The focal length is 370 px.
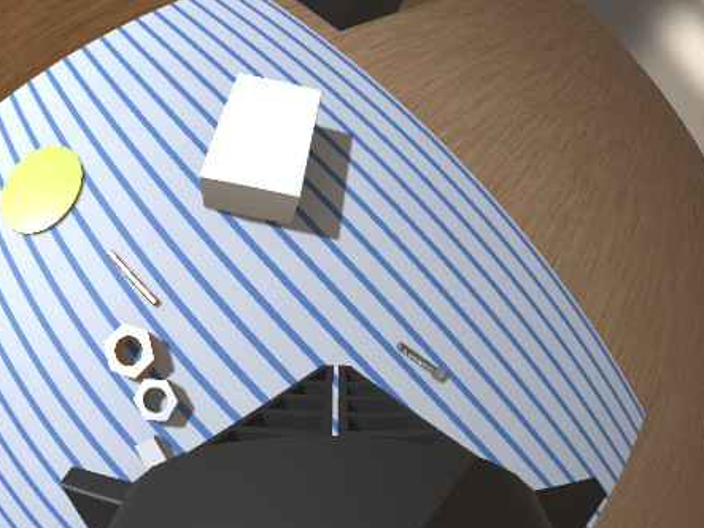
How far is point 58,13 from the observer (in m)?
0.343

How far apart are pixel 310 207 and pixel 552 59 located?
7.576 feet

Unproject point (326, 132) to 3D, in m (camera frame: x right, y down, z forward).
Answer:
(-0.026, -0.142, 0.385)

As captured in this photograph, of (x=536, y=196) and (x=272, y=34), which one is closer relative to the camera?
(x=272, y=34)

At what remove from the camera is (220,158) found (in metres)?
0.279

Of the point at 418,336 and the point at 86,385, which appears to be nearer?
the point at 86,385

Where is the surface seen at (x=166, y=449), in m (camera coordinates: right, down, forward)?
(-0.149, 0.149, 0.248)

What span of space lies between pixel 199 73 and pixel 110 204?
0.185 metres

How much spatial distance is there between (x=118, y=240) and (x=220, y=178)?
11.5 centimetres

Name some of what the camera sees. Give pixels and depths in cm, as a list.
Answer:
- box (261, 150): 29.2 cm
- nut (118, 345): 25.0 cm
- block (151, 452): 23.2 cm
- bolt (421, 361): 32.6 cm
- coaster (42, 190): 27.0 cm

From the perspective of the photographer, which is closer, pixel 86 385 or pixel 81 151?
pixel 86 385

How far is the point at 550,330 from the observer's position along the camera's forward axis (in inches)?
15.59

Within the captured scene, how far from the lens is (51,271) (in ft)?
0.847

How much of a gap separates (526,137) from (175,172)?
5.036 ft

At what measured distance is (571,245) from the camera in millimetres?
1326

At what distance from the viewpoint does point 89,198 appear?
0.946ft

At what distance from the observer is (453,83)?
1409mm

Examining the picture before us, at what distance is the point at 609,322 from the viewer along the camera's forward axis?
1284 millimetres
